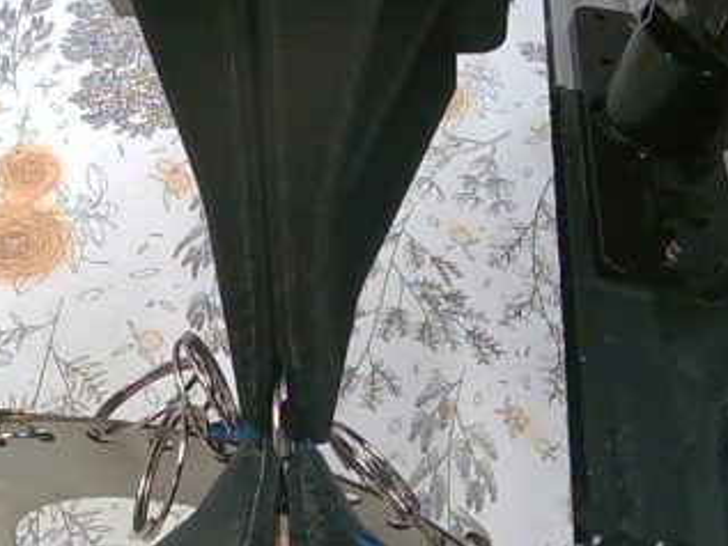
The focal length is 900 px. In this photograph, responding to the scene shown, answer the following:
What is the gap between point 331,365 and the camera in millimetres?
142

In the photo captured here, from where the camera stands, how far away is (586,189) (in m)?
0.449

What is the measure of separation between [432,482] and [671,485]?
0.094 meters

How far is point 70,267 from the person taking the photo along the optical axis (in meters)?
0.367

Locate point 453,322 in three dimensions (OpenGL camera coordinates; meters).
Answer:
(0.037, -0.021, -0.381)

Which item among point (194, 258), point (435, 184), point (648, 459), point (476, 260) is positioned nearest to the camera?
point (648, 459)

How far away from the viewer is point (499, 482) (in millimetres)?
335

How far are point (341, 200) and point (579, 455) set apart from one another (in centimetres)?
24.5

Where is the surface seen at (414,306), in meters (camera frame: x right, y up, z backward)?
(0.021, -0.014, -0.383)

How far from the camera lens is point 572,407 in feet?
1.199

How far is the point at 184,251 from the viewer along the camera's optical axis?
382 millimetres

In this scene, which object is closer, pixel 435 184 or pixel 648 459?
pixel 648 459

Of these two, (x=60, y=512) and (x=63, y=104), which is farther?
(x=63, y=104)

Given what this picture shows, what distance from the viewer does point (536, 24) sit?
1.742ft

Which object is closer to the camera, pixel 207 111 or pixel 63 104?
pixel 207 111

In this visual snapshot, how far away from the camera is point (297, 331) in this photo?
0.452 ft

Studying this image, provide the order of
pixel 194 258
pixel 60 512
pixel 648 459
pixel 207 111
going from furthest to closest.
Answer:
pixel 194 258, pixel 648 459, pixel 60 512, pixel 207 111

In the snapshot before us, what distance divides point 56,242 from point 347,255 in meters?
0.259

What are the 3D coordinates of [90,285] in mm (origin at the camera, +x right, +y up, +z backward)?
(-112, -5, -363)

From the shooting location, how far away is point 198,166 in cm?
13.1

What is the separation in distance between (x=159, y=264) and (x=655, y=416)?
21.2 cm

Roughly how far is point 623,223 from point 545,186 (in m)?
0.041

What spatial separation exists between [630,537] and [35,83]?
1.101ft
